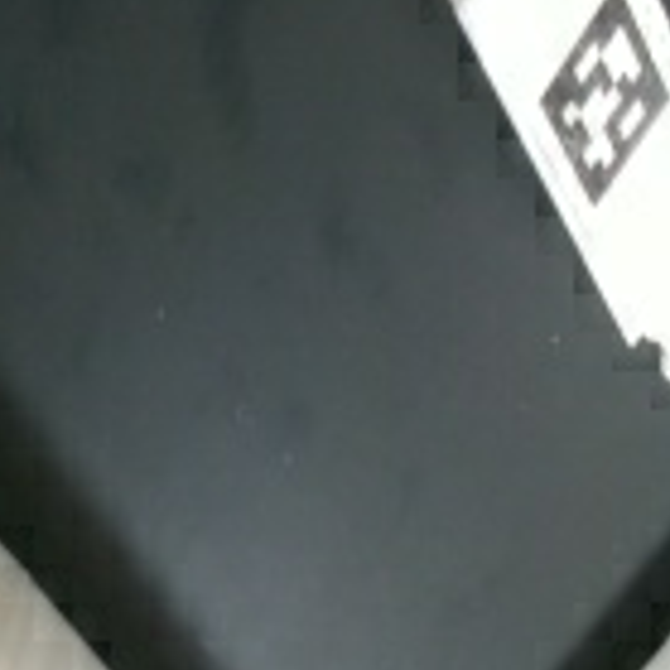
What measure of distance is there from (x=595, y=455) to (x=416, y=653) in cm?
6.3

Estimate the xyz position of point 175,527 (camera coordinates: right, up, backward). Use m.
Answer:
(-0.047, -0.032, -0.222)

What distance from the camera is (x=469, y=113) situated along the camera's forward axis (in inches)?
7.73

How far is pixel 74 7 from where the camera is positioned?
0.608 ft

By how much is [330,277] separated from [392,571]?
0.06 meters

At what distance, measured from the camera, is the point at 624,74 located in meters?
0.17

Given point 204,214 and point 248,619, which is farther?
point 248,619

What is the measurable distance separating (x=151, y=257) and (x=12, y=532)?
6.6cm

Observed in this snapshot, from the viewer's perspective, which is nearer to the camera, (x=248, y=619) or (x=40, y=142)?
(x=40, y=142)

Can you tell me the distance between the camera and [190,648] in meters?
0.23

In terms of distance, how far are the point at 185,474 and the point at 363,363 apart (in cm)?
5.5

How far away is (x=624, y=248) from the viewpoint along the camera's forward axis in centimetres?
17.4

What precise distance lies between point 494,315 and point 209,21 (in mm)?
87

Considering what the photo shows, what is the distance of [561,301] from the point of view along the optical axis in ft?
0.69

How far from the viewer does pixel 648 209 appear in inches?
6.80

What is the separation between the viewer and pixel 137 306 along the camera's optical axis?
205 mm

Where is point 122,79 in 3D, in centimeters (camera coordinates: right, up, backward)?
(-5.3, 3.6, -19.0)

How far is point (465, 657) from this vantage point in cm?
23.7

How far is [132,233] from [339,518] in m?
0.07

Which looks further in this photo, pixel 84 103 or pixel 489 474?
pixel 489 474

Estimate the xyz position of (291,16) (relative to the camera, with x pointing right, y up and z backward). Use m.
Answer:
(-0.011, 0.044, -0.188)
